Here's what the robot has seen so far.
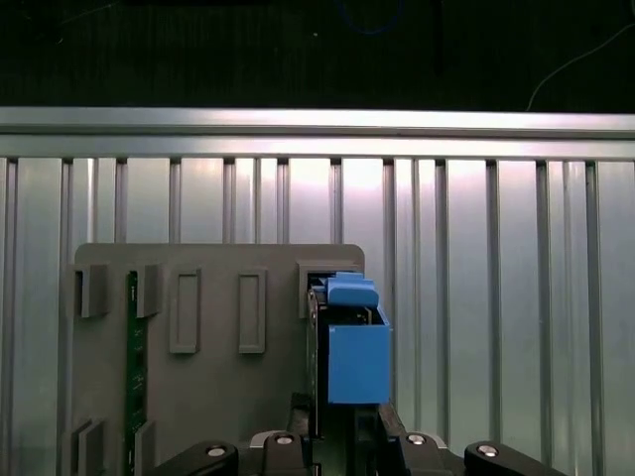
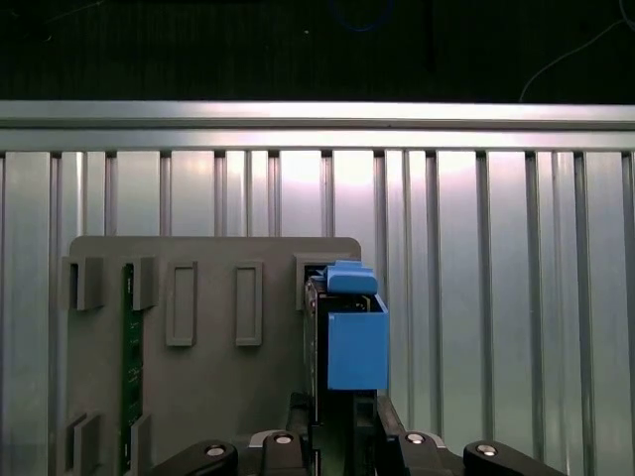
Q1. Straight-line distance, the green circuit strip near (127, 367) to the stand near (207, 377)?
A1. 5.3 centimeters

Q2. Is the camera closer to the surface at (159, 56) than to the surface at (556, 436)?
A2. No

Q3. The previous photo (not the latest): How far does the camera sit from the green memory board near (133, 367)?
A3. 25.4 centimeters

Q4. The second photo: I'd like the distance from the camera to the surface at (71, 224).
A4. 28.0 centimeters

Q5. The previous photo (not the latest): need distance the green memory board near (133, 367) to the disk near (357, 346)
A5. 19.1 centimeters

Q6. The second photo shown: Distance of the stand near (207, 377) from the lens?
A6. 27.5 centimeters

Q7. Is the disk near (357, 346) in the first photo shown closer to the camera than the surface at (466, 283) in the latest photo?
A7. Yes

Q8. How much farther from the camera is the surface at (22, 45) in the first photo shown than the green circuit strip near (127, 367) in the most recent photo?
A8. 84.3 centimeters

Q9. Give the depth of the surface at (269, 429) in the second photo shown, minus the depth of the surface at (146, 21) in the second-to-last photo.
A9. -83.6 centimeters

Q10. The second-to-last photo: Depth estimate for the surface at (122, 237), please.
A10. 28.4 centimeters

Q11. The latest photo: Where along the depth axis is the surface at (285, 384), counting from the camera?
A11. 27.8 centimeters

